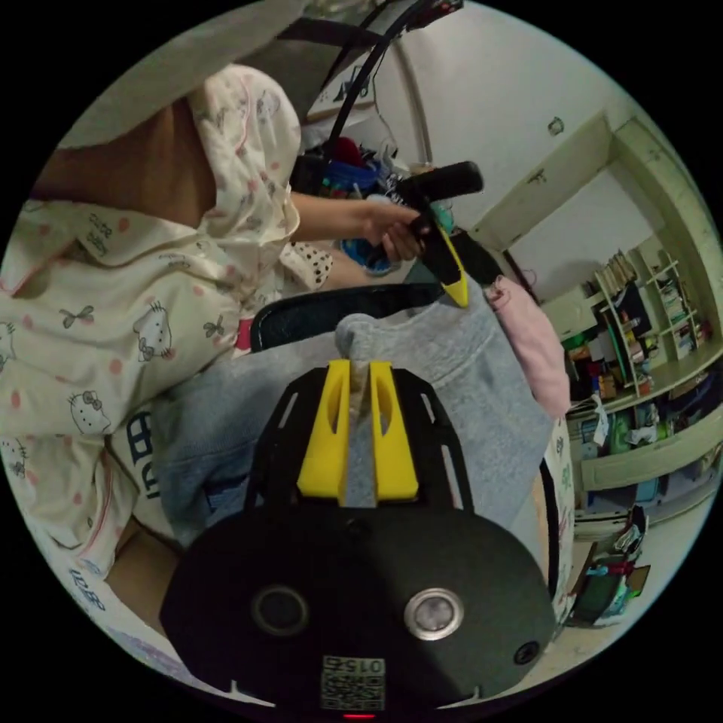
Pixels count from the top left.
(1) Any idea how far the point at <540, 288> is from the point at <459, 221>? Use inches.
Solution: 70 in.
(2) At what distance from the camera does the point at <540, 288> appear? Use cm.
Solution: 253 cm.
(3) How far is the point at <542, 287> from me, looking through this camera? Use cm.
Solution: 249 cm.
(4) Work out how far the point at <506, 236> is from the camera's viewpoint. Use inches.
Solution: 96 in.
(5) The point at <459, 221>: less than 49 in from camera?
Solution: No.
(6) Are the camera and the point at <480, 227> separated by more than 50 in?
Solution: Yes.
